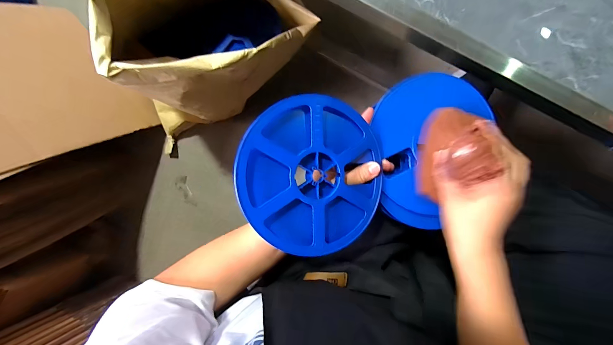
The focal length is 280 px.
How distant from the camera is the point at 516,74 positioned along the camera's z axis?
0.361 m

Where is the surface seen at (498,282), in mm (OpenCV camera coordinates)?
(203, 116, 298)

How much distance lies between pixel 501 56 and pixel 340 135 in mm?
238

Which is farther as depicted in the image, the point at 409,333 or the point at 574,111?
the point at 574,111

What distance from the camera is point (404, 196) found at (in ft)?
1.179

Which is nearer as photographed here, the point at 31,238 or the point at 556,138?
the point at 31,238

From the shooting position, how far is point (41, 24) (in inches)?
27.62

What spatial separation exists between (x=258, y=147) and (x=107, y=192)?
67.0 centimetres

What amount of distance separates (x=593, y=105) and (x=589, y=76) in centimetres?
3.7

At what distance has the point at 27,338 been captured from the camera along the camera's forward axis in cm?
55.9

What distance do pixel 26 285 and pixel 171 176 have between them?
380 millimetres

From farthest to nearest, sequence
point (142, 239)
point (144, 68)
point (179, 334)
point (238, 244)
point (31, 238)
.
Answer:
point (142, 239), point (31, 238), point (144, 68), point (238, 244), point (179, 334)

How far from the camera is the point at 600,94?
1.174 feet

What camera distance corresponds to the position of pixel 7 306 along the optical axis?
55.4 centimetres

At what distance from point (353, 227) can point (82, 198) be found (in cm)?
70.7

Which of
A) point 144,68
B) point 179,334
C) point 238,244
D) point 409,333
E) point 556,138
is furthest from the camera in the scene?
point 556,138

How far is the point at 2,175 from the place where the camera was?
0.523 metres

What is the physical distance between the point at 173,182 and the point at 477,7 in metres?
0.816

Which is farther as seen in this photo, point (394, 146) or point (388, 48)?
point (388, 48)

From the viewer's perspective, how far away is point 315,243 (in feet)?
1.036

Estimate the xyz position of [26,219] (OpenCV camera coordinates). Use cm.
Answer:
(-58.9, 9.9, 59.2)

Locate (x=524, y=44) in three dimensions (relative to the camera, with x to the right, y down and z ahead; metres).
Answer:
(0.280, -0.164, 0.361)

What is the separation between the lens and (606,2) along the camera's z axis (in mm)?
349
